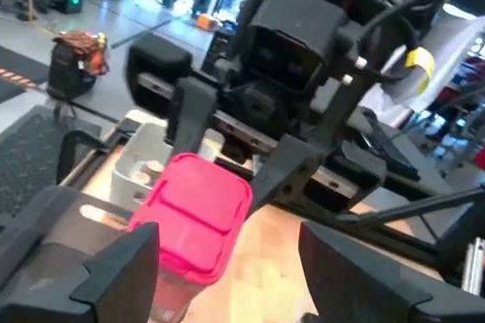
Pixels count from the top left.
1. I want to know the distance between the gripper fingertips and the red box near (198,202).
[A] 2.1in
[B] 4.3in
A
